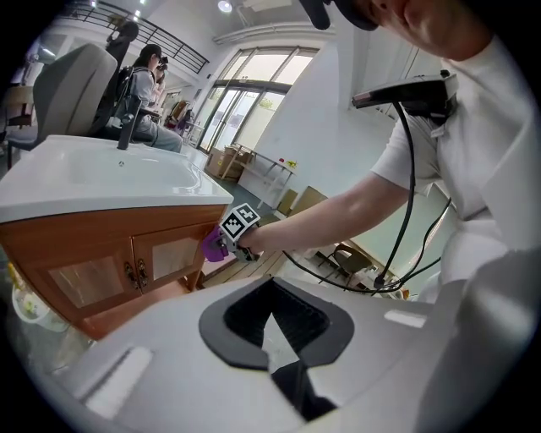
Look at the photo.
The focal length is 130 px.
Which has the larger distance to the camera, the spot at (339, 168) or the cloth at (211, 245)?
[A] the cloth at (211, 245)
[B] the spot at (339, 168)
B
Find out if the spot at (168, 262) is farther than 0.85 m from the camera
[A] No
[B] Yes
A
